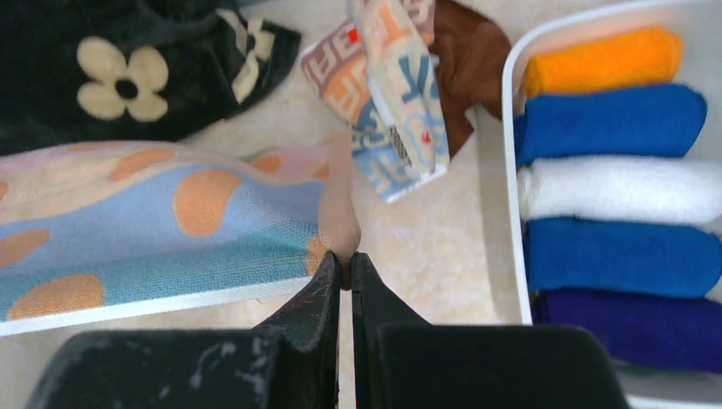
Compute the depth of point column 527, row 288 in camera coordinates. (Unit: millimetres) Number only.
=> 361
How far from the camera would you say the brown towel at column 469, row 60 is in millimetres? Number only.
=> 387
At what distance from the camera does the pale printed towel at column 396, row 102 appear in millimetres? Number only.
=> 372
